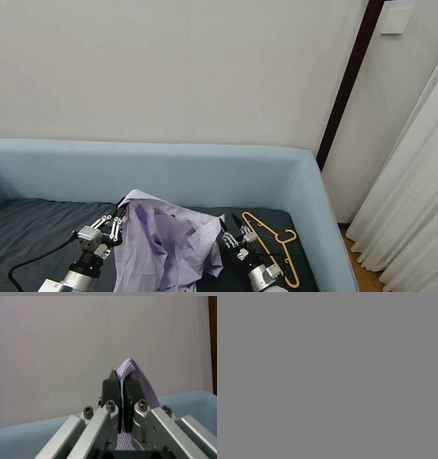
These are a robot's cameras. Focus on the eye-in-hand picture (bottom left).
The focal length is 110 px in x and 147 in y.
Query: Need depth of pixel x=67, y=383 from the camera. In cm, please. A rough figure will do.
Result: From the viewpoint of this photo, pixel x=67, y=383 is 72 centimeters away.
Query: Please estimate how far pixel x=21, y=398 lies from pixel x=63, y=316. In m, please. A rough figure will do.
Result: The vector from pixel x=21, y=398 to pixel x=63, y=316 has a length of 0.47 meters.
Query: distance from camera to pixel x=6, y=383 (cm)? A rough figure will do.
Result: The range from the camera to pixel x=6, y=383 is 66 centimeters.
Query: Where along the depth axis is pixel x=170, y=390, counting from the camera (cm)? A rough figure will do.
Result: The distance from the camera to pixel x=170, y=390 is 84 centimeters.
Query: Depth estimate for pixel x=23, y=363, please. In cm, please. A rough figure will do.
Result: Seen from the camera, pixel x=23, y=363 lies at a depth of 68 centimeters.
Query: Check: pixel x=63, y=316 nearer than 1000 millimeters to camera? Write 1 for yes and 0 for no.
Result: 1
